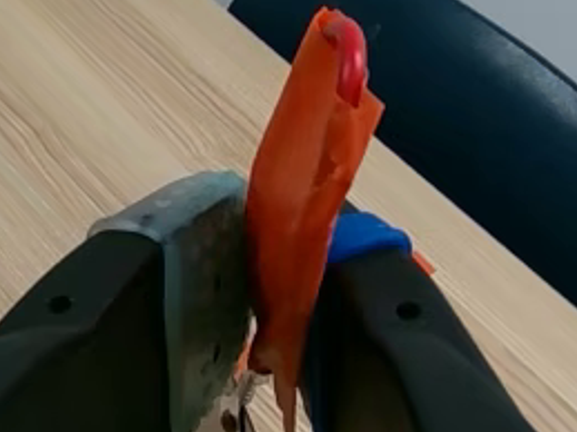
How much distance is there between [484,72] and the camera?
649mm

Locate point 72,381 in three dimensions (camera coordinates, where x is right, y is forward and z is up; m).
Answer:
(-0.020, 0.084, -0.016)

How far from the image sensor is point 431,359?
0.261 ft

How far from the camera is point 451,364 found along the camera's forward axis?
0.08 meters

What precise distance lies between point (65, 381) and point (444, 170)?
1.923 ft

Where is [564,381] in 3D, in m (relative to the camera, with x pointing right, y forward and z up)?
(0.167, 0.520, -0.100)

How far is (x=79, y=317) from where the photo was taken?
0.09 m

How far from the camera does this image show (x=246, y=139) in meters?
0.60

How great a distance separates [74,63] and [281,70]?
0.16 m

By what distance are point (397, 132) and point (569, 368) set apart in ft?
0.75

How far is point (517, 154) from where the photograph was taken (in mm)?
629

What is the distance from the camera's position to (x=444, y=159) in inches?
25.62

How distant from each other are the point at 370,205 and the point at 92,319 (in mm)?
506

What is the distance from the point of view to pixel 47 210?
509 millimetres

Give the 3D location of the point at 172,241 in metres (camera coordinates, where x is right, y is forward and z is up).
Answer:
(-0.013, 0.103, -0.003)

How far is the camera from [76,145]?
555 millimetres

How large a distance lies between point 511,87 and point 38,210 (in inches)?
13.69
